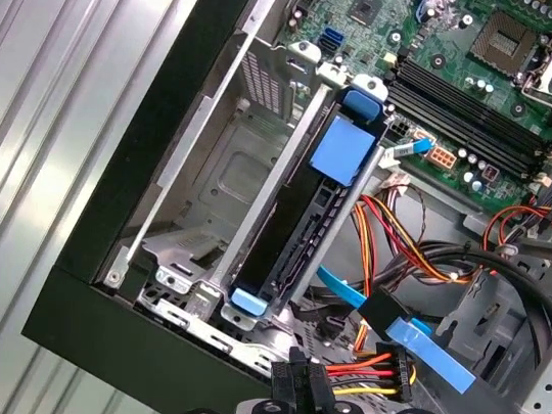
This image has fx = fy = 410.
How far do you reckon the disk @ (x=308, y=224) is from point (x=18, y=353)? 31.9 cm
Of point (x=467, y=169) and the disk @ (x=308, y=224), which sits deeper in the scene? point (x=467, y=169)
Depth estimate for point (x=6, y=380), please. 35.5 cm
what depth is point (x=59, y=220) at 35.3 cm
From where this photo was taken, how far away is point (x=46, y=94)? 35.1 cm
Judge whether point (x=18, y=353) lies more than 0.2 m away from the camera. yes
